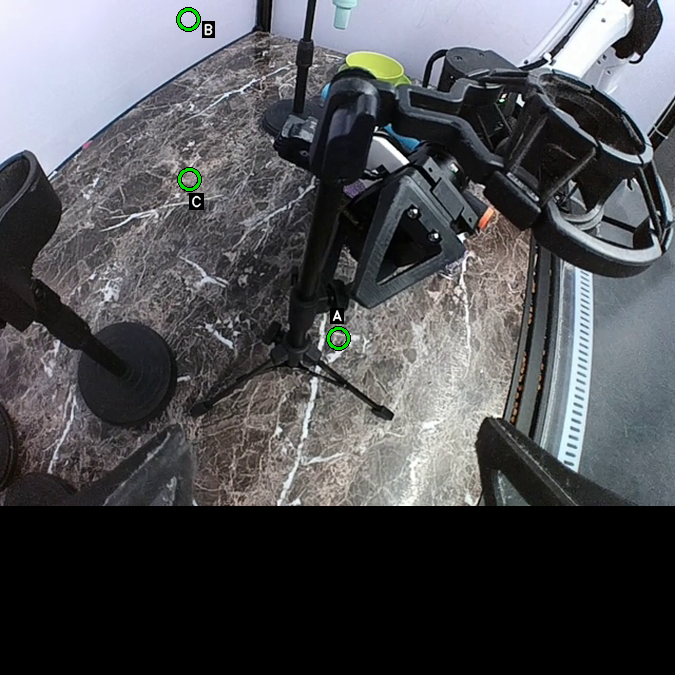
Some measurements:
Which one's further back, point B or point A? Point B.
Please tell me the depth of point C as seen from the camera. 0.469 m.
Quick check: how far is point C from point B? 0.405 m.
